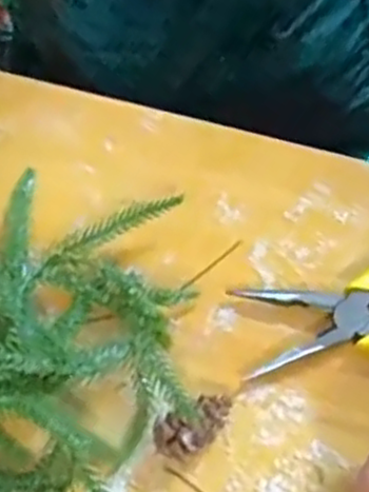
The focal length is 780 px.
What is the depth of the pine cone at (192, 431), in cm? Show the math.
Endpoints: (154, 445), (233, 401)
True size: about 3.8 cm
Apparent size = sqrt((233 - 154)^2 + (445 - 401)^2) = 90 px
Distance = focal length * true size / apparent size = 780 * 3.8 / 90 = 32.9 cm
